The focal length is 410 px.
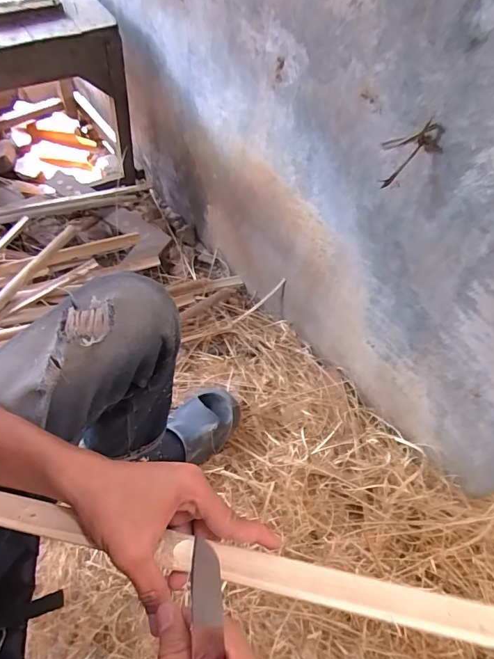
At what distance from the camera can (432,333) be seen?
66.8 centimetres

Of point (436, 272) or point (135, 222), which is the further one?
point (135, 222)

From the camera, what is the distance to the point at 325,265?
815mm

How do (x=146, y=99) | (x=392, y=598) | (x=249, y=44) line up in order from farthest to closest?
(x=146, y=99)
(x=249, y=44)
(x=392, y=598)

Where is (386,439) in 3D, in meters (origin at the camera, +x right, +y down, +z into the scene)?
(0.284, 0.235, 0.824)

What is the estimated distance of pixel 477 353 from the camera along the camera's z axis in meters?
0.618

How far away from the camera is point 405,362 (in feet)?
2.452

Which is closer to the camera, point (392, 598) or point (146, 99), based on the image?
point (392, 598)

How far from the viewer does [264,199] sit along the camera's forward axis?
0.866 meters

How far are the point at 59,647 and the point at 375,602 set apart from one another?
61.8 centimetres

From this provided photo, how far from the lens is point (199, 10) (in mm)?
793

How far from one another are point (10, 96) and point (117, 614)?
151.8 centimetres

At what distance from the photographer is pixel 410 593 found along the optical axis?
271mm

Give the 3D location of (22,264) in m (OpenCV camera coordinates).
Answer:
(-0.553, -0.148, 1.005)

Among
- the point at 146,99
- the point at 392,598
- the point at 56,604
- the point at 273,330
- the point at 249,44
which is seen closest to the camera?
the point at 392,598

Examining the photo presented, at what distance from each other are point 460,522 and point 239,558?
0.604m

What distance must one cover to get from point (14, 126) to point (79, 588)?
4.490 feet

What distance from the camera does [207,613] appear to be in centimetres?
22.8

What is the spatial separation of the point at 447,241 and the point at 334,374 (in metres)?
0.415

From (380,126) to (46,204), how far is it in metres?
0.896

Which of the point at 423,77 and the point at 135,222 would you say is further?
the point at 135,222

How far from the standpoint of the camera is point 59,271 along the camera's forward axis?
3.384 feet

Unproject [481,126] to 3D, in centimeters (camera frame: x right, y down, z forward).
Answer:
(25.3, -21.2, 49.0)
